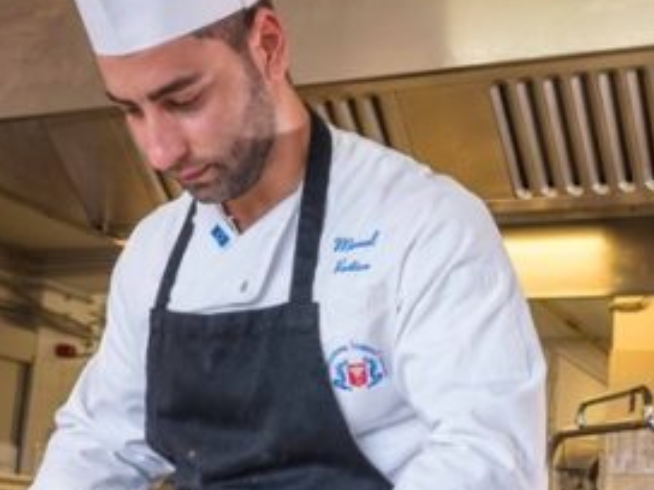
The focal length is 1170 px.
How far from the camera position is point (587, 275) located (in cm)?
355

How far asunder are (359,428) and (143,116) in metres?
0.43

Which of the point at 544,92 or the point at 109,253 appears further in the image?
the point at 109,253

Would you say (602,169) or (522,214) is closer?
(602,169)

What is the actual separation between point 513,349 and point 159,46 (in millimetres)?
516

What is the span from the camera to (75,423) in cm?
158

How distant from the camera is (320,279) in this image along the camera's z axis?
1.36 metres

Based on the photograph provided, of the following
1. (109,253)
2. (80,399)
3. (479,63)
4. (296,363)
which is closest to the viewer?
(296,363)

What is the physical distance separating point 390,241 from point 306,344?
0.15 m

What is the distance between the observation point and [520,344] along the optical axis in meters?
1.24

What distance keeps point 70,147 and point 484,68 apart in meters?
1.34

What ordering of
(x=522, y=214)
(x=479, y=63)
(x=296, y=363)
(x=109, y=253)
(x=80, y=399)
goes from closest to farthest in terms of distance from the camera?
(x=296, y=363) < (x=80, y=399) < (x=479, y=63) < (x=522, y=214) < (x=109, y=253)

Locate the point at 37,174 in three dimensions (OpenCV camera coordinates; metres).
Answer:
(-0.78, -0.19, 3.30)

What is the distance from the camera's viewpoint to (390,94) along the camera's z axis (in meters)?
2.82

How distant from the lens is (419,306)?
4.16ft

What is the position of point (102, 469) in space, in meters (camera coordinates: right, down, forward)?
(-0.29, 0.29, 1.53)

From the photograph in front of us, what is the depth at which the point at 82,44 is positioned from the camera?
2870mm

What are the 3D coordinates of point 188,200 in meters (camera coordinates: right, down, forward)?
(-0.18, -0.06, 1.58)

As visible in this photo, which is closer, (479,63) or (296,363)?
(296,363)

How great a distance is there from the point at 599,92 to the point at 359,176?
4.06 feet

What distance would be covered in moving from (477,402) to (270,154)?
0.41 metres

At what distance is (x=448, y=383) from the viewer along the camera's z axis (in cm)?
121

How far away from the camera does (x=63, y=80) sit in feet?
9.46
